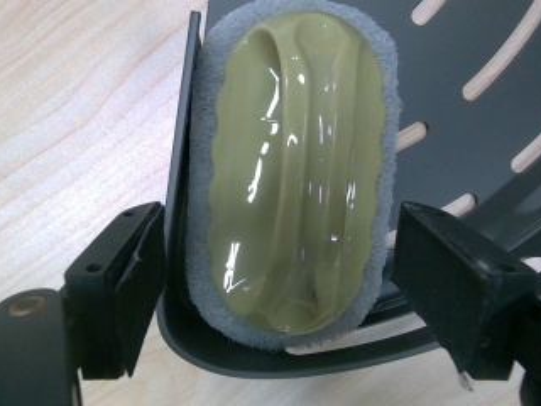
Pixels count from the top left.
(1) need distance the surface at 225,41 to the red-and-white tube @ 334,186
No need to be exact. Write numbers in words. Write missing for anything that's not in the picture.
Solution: missing
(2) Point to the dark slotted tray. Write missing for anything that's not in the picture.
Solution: 494,109
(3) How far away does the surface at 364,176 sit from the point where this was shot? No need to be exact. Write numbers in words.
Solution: thirteen centimetres
